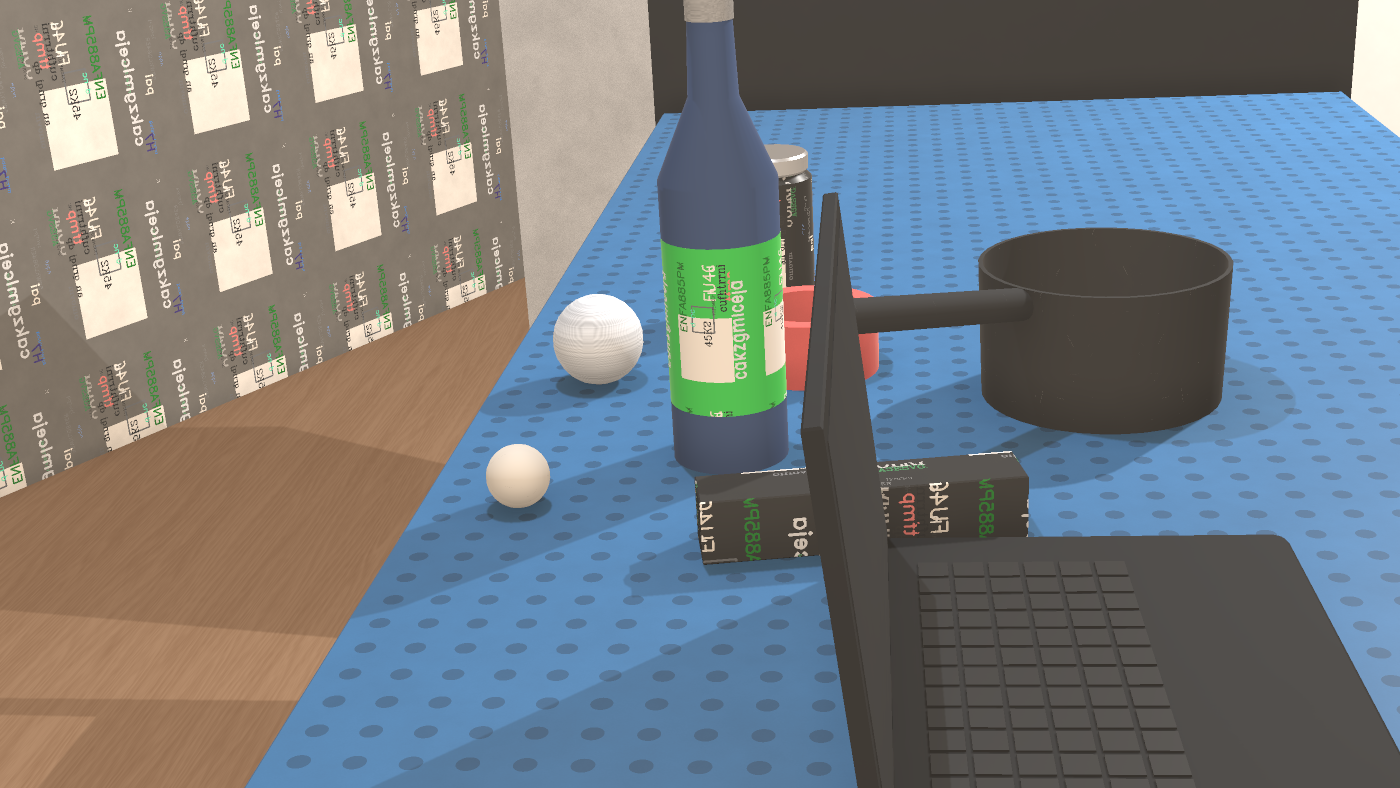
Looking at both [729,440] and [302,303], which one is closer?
[729,440]

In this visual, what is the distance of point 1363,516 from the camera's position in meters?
0.989

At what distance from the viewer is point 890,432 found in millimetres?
1148

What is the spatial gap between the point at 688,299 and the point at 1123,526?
0.971 feet

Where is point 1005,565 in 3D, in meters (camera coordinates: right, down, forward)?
(0.166, 0.093, 0.927)

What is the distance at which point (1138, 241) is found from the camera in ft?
4.053

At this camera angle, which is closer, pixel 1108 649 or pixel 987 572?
pixel 1108 649

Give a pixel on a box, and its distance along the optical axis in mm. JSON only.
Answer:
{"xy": [908, 499], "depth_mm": 971}

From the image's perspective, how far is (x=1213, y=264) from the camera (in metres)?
1.185

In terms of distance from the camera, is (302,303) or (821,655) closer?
(821,655)

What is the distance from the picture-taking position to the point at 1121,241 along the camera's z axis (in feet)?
4.071

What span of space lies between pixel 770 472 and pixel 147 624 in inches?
87.28

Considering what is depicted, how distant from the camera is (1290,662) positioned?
81.7cm

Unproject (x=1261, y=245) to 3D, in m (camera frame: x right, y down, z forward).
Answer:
(0.497, -0.132, 1.510)

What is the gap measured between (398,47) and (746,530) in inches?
138.02

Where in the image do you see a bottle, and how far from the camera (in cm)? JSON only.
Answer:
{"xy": [722, 266], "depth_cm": 104.7}

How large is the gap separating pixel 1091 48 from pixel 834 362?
1552 mm

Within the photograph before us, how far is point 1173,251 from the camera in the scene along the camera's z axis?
122.0 centimetres

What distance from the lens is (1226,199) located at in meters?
1.662
